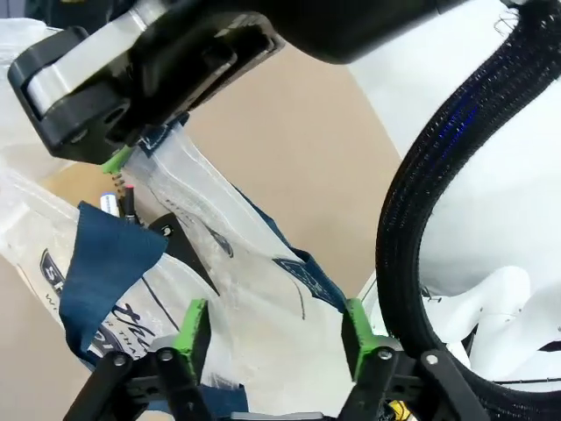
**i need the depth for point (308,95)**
It's roughly 57.4 centimeters from the lens.

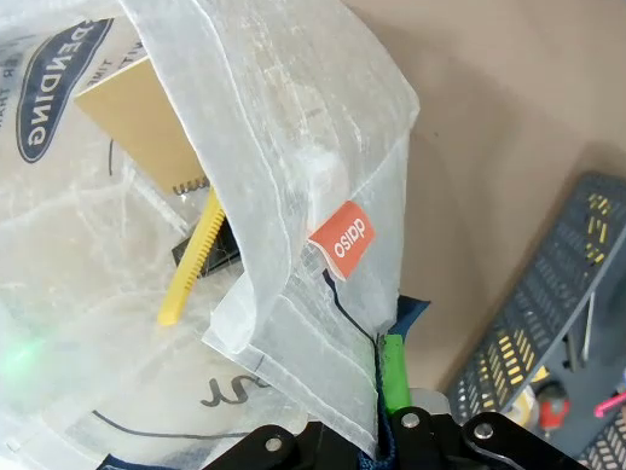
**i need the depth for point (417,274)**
It's roughly 37.8 centimeters from the lens.

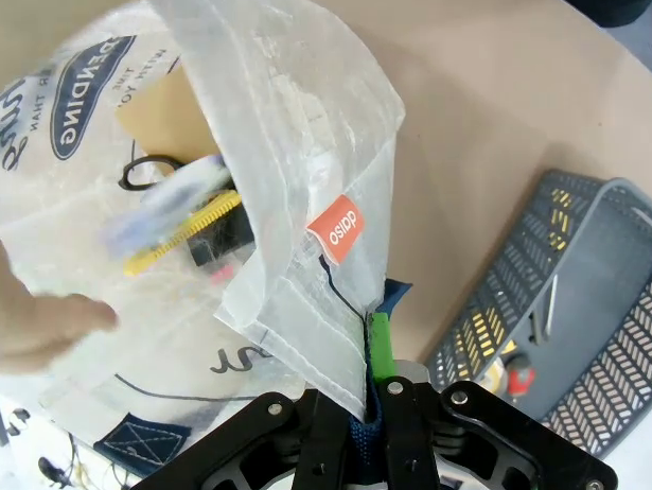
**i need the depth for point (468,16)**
It's roughly 29.3 centimeters from the lens.

